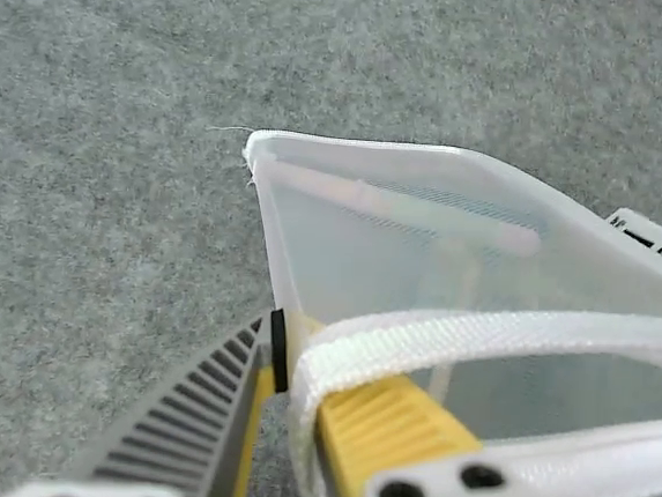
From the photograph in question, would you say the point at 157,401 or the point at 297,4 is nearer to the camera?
the point at 157,401

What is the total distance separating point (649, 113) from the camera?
0.33m

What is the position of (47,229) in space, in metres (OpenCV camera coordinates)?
(-0.140, -0.009, 0.259)

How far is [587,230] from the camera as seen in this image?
0.28m

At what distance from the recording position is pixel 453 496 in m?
0.07

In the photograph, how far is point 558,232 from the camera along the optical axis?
0.28 metres

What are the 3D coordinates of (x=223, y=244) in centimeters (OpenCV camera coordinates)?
(-5.7, -0.2, 27.5)

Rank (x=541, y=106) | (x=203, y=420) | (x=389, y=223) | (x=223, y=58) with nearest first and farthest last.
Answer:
(x=203, y=420) → (x=389, y=223) → (x=223, y=58) → (x=541, y=106)

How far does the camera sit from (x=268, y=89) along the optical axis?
27.9cm

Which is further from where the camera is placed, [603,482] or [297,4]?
[297,4]

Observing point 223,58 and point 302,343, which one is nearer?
point 302,343

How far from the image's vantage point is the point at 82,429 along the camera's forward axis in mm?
262

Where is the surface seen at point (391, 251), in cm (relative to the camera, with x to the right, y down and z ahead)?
(2.7, 0.1, 23.8)

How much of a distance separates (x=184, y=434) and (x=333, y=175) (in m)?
0.18

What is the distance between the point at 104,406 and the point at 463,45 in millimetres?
275

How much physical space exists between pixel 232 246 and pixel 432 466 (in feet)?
0.70

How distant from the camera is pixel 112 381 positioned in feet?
0.87

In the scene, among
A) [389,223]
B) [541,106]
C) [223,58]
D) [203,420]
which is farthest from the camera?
[541,106]

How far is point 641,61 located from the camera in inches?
12.76

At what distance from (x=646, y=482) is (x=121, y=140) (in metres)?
0.25

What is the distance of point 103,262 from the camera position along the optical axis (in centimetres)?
26.4

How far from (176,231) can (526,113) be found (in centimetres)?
21.0

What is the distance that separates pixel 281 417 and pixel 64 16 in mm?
233
